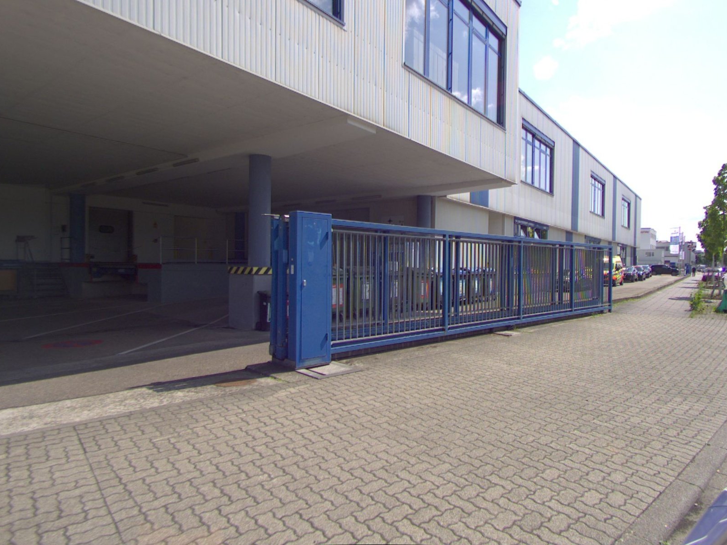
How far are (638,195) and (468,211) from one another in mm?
48328

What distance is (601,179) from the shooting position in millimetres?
39985

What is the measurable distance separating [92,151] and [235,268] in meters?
5.39

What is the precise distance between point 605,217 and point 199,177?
124ft

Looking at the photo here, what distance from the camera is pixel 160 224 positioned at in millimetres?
23545

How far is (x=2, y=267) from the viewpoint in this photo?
16482mm

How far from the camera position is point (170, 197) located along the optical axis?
2145 cm

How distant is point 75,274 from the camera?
17942 millimetres

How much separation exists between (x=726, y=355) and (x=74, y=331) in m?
13.6

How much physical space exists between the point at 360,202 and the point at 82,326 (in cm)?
1170

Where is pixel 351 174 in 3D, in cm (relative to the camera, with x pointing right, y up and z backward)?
(-38, 319, -1515)

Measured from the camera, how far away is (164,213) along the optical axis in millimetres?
23674

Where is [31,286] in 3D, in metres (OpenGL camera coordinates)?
(-12.86, -0.52, -17.91)

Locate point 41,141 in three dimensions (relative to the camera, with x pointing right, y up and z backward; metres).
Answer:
(-8.08, 3.16, -11.55)

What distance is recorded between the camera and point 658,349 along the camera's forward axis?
8.15 metres

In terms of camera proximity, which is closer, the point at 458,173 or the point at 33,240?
the point at 458,173

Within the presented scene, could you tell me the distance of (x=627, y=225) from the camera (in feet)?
166

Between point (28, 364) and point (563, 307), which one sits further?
point (563, 307)

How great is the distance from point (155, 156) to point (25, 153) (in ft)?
11.5

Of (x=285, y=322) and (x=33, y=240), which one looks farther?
(x=33, y=240)

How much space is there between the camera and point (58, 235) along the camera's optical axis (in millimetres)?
20045

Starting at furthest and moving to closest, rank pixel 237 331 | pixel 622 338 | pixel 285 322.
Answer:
pixel 237 331, pixel 622 338, pixel 285 322

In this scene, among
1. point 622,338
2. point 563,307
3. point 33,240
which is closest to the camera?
point 622,338
